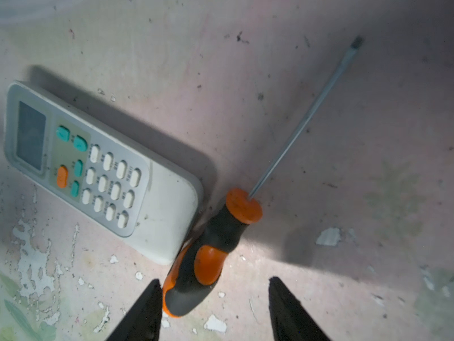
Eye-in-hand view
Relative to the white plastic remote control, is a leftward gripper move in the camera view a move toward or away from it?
toward
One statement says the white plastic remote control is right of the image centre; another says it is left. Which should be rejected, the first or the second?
the first
